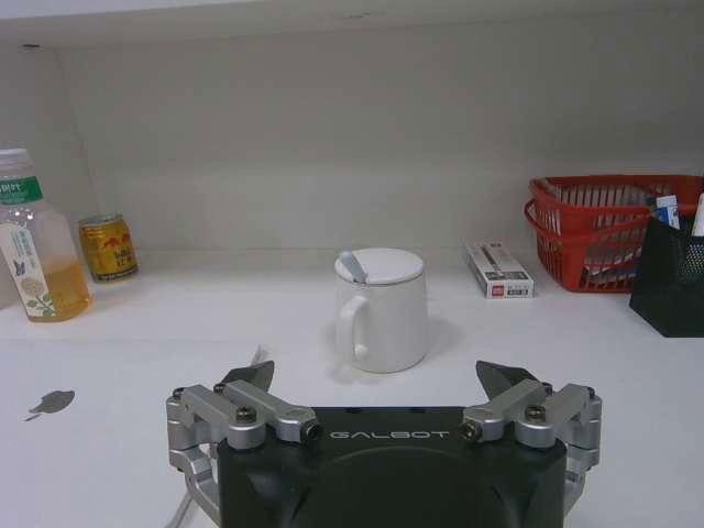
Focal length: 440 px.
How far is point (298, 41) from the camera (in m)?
0.62
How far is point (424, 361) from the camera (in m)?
0.43
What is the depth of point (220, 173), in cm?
70.7
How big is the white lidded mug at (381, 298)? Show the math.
True span ~ 12.2 cm
Opposite edges: (381, 248), (381, 373)
Apparent span = 373 - 248 = 125 px
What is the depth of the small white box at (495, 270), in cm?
56.1
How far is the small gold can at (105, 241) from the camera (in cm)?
63.0
